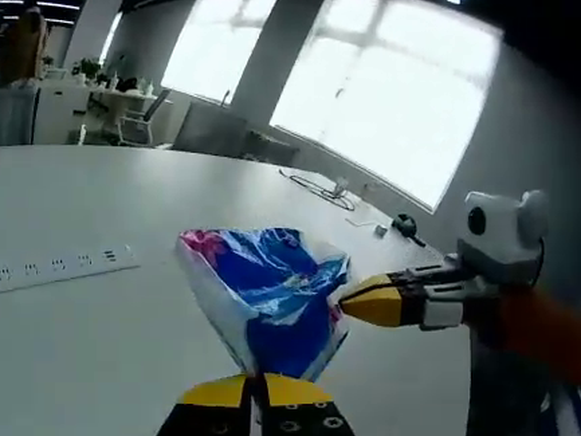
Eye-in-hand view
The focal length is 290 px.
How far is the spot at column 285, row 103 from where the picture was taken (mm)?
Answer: 2690 mm, roughly.
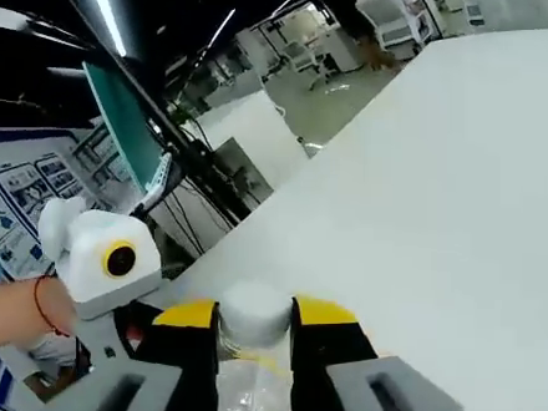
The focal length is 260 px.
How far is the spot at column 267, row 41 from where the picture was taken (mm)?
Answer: 4420 mm, roughly.
